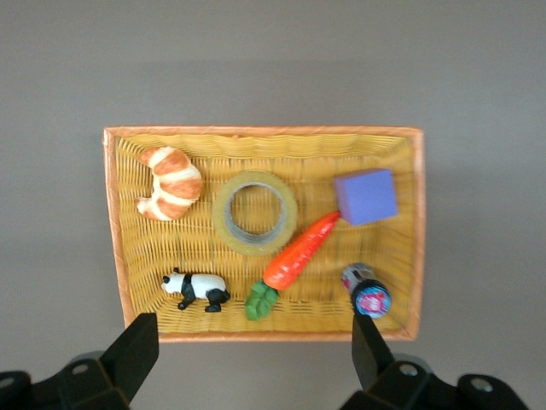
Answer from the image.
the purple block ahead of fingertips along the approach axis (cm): 26
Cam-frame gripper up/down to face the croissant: up
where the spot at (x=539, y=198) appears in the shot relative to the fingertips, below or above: above
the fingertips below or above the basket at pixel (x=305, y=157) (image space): below
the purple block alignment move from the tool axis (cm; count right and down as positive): [12, -6]
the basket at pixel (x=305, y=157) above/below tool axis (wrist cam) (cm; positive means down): -11
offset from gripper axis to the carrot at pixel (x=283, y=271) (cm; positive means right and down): [2, 5]
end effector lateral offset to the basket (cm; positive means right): 5
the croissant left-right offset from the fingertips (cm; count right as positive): -12
